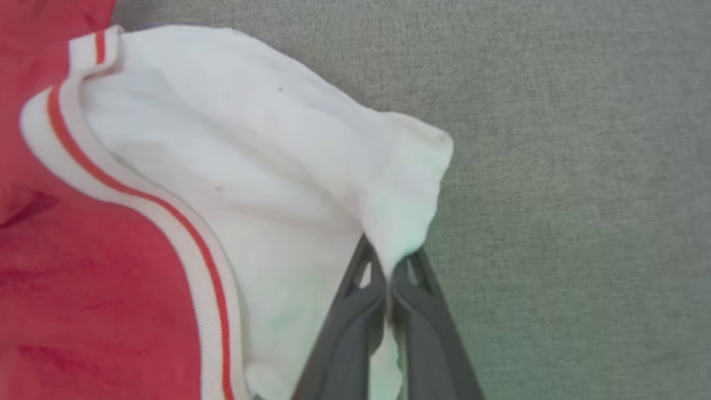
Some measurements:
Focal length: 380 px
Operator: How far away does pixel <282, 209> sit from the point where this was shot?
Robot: approximately 0.131 m
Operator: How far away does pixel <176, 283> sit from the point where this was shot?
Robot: approximately 0.134 m
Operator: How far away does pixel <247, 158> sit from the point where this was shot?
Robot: approximately 0.131 m
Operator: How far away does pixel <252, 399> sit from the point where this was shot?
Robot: approximately 0.137 m
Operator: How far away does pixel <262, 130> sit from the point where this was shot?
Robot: approximately 0.127 m
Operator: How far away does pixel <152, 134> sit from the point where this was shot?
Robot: approximately 0.132 m
